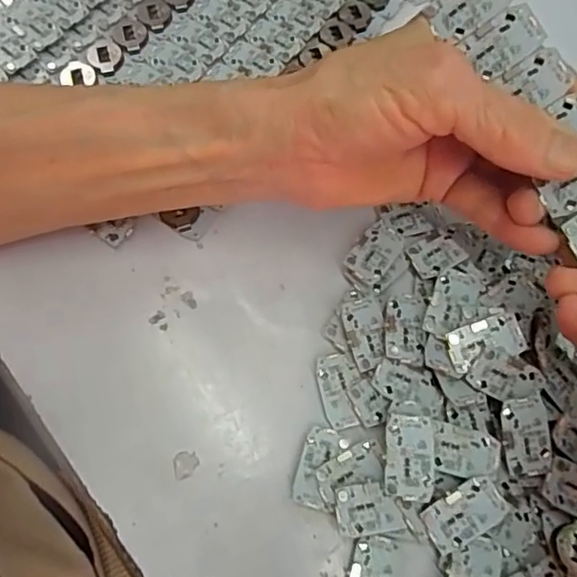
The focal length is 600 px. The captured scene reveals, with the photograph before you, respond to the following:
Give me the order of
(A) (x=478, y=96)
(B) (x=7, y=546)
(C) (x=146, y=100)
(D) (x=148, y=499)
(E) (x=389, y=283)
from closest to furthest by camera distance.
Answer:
(A) (x=478, y=96)
(C) (x=146, y=100)
(D) (x=148, y=499)
(E) (x=389, y=283)
(B) (x=7, y=546)

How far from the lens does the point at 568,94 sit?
0.197 meters

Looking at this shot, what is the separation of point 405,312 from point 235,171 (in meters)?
0.092

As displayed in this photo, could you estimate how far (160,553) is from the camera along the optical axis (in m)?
0.232

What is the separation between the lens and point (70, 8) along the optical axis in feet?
0.978

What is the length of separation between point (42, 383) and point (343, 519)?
0.132 meters

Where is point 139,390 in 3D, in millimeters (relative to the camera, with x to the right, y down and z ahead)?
(-61, 41, 250)

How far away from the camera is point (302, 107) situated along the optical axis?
200 mm

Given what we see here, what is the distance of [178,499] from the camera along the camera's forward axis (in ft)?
0.783

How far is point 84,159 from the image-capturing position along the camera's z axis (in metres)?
0.223

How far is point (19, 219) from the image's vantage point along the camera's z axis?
23.9cm

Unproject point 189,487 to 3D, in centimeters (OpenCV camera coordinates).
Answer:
(-3.8, 7.7, 24.0)

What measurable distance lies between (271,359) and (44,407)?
93 mm

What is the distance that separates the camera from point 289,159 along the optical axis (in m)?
0.212

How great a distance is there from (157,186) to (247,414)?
9.8 centimetres

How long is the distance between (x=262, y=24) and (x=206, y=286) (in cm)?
14.7

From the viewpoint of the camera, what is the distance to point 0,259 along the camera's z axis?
0.877 feet

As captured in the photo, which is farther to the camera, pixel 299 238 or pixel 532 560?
pixel 299 238

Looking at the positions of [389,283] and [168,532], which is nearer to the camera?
[168,532]

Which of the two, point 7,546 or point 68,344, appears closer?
point 68,344

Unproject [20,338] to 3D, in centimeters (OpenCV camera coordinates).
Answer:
(-11.3, 2.1, 25.6)

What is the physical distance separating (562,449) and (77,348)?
0.658ft

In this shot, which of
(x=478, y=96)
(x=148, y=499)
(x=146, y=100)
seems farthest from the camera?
(x=148, y=499)
